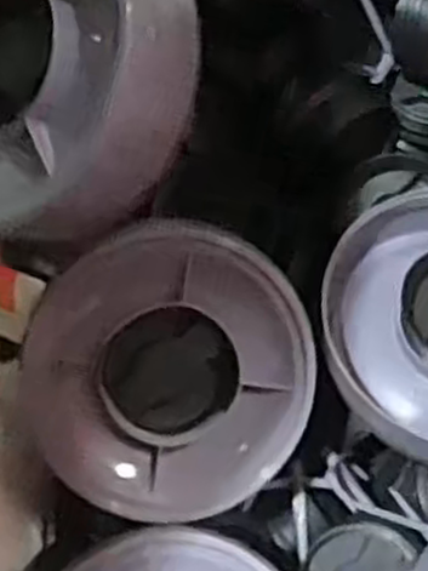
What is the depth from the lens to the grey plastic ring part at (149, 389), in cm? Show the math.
Edge pixels: (166, 220), (166, 524)
Actual size parallel to the image plane ≈ 16.5 cm
Size in pixels = 524 − 220 = 304 px
Focal length ≈ 920 px
Distance from the camera = focal length × actual size ÷ size in pixels = 920 × 16.5 ÷ 304 = 49.9 cm
